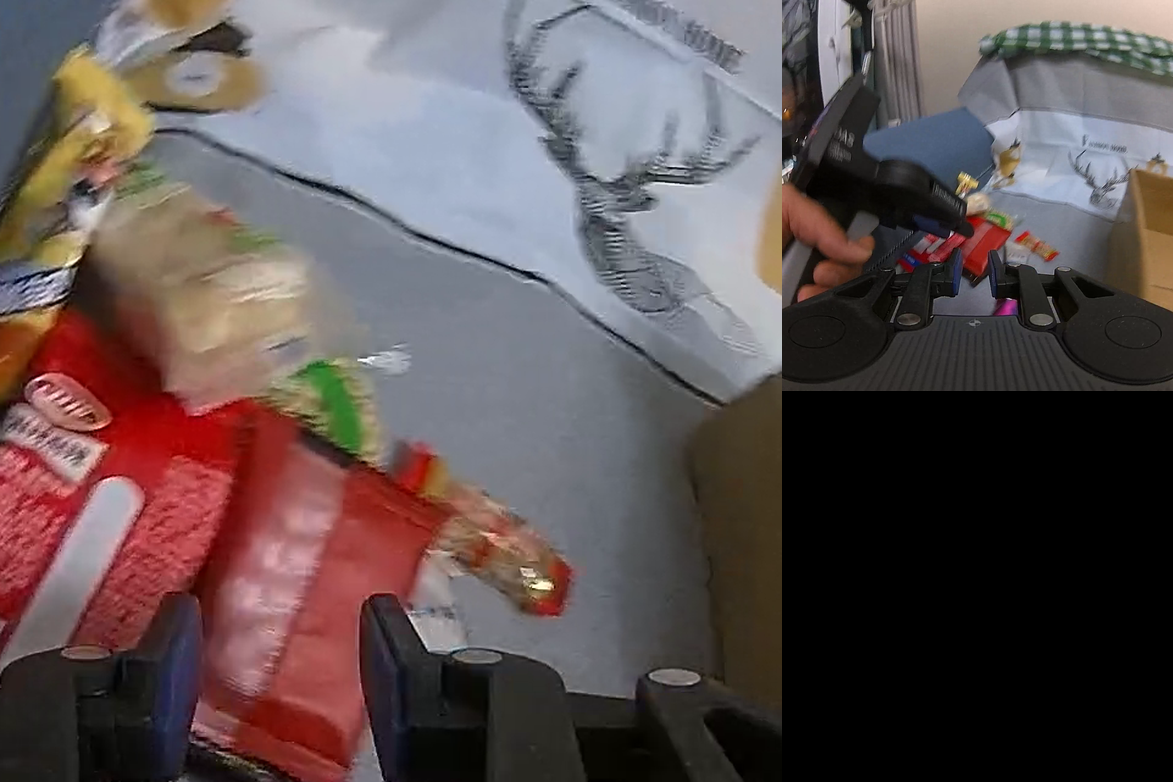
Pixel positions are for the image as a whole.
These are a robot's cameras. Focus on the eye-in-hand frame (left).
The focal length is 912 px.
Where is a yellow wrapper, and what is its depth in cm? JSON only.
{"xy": [46, 215], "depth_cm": 23.7}
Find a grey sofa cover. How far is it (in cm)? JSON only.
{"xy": [558, 361], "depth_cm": 35.7}
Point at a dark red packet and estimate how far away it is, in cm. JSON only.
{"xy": [302, 620], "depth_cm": 20.9}
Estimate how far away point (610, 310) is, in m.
0.40
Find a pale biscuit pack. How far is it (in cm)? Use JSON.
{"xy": [215, 300], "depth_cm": 21.0}
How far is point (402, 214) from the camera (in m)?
0.37
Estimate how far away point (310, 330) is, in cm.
22.4
